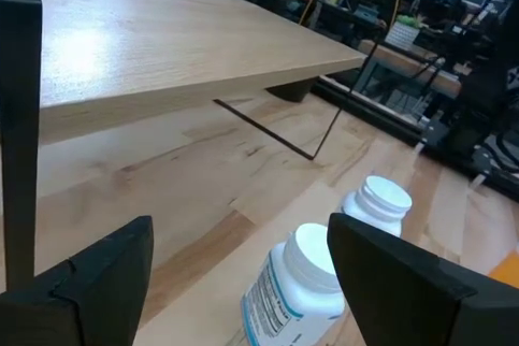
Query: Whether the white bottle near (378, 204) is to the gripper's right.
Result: yes
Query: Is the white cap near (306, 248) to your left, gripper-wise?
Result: no
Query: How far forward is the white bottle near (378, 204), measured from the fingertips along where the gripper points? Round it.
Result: about 6 inches
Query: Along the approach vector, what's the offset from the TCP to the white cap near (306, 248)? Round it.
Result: about 3 inches
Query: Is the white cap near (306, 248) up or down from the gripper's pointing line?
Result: down
